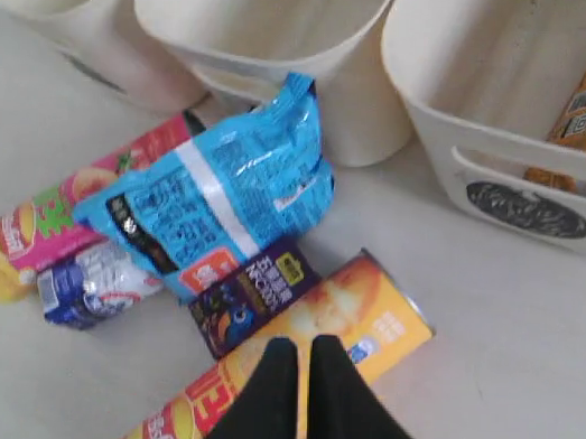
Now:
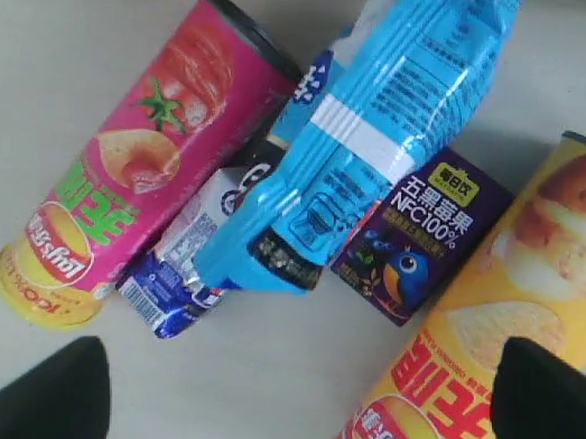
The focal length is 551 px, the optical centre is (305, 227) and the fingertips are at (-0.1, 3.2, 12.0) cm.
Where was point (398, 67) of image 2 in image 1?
[232, 140]
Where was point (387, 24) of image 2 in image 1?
[237, 119]
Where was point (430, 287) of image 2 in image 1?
[247, 335]
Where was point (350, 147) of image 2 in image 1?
[188, 169]
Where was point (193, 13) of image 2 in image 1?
[171, 120]
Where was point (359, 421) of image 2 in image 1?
[148, 415]
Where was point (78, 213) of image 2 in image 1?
[40, 210]
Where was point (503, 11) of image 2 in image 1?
[301, 133]
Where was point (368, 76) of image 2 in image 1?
[214, 137]
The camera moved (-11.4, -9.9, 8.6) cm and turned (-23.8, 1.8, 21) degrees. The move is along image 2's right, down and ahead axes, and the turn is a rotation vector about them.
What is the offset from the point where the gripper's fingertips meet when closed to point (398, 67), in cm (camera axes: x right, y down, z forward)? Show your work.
Match in image 1: (232, 140)
Lens distortion: small
Corrected for the turn = (232, 140) rotated by (23.8, -1.8, -21) degrees = (124, -79)
Disparity in x = 124 - 398 = -274 px
Pixels from centre = 124 - 305 = -181 px
Depth = (focal length * move right - pixels from centre * move ahead) / disparity = (551 * (-11.4) - (-181) * 8.6) / (-274) = (-6281.4 - (-1556.6)) / (-274) = -4724.8 / (-274) = 17.2 cm
Right of the camera = (x - centre x) * depth / focal length = (398 - 305) * 17.2 / 551 = 2.9 cm
Down from the camera = (y - centre y) * depth / focal length = (67 - 227) * 17.2 / 551 = -5.0 cm
From the fingertips = (right, down, depth) - fingertips = (2.9, -5.0, 17.2) - (-0.1, 3.2, 12.0) = (3.0, -8.2, 5.2) cm
Between the fingers? no
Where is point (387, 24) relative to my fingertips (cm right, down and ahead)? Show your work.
Match in image 1: (237, 119)
Lens distortion: small
Corrected for the turn = (237, 119) rotated by (23.8, -1.8, -21) degrees = (118, -108)
Disparity in x = 118 - 387 = -269 px
Pixels from centre = 118 - 305 = -187 px
Depth = (focal length * move right - pixels from centre * move ahead) / disparity = (551 * (-11.4) - (-187) * 8.6) / (-269) = (-6281.4 - (-1608.2)) / (-269) = -4673.2 / (-269) = 17.4 cm
Right of the camera = (x - centre x) * depth / focal length = (387 - 305) * 17.4 / 551 = 2.6 cm
Down from the camera = (y - centre y) * depth / focal length = (24 - 227) * 17.4 / 551 = -6.4 cm
From the fingertips = (right, down, depth) - fingertips = (2.6, -6.4, 17.4) - (-0.1, 3.2, 12.0) = (2.7, -9.6, 5.4) cm
Between the fingers? no
